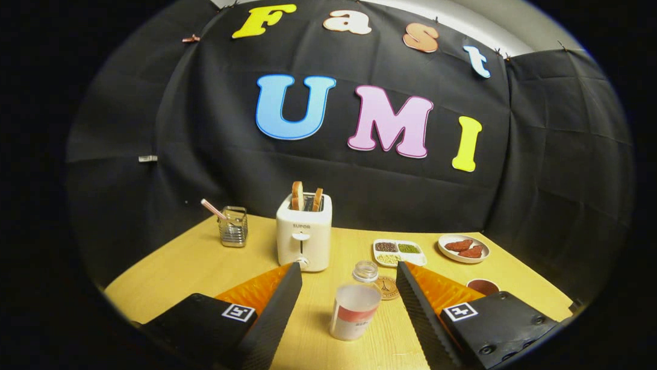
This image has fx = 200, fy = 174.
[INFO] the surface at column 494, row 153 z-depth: 78 cm
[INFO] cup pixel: column 354, row 311
